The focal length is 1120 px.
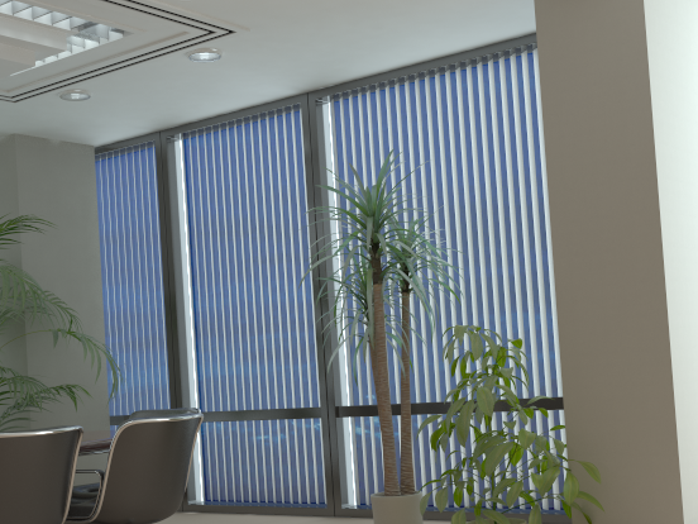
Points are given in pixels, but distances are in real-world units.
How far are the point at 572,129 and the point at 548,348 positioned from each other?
5.32ft

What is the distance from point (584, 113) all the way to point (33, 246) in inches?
186

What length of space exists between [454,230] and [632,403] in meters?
2.19

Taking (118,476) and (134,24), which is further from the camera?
(134,24)

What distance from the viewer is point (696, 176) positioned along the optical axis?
6.10 meters

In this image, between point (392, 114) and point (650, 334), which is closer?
point (650, 334)

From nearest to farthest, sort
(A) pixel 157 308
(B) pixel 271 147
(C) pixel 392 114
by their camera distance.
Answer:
(C) pixel 392 114, (B) pixel 271 147, (A) pixel 157 308

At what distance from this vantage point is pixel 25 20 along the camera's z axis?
615 cm

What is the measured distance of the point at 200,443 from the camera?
8.78 metres

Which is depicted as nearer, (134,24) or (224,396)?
(134,24)

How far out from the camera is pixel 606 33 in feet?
19.1

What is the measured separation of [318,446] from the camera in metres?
8.11

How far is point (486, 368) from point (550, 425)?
3.70 ft

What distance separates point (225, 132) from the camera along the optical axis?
877 cm

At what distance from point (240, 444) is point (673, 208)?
4111mm

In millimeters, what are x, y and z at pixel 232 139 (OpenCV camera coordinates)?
(-910, -943, 8730)

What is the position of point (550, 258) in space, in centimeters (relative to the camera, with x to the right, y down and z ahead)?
(126, -2, 702)

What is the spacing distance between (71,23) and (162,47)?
1.96ft

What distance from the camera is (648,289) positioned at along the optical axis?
18.5ft

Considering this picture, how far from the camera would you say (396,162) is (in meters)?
7.80

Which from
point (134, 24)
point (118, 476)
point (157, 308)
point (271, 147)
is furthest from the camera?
point (157, 308)

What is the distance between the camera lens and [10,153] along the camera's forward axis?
28.8ft

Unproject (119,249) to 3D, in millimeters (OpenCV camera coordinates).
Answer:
(-1946, -98, 9457)
